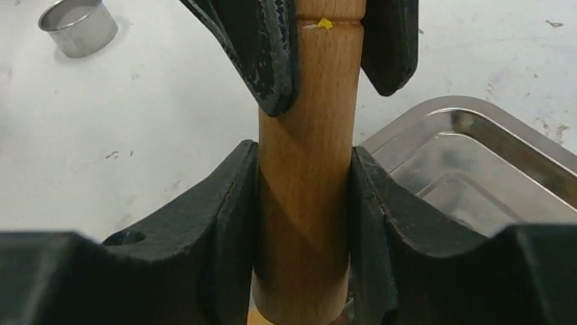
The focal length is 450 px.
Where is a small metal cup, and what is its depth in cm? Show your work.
Location: (78, 23)
Edges: (53, 39), (107, 10)
Size in the image = √((107 − 53)² + (39 − 10)²) = 61 px
Actual size ≈ 5.3 cm
Distance from the camera = focal length × actual size / size in the image = 450 × 5.3 / 61 = 39.1 cm
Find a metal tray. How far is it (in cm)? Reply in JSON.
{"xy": [456, 149], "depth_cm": 25.6}
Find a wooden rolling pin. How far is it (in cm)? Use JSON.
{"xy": [299, 284], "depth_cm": 11.9}
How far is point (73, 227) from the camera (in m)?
0.28
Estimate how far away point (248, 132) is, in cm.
30.3
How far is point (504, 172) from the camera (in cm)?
23.9
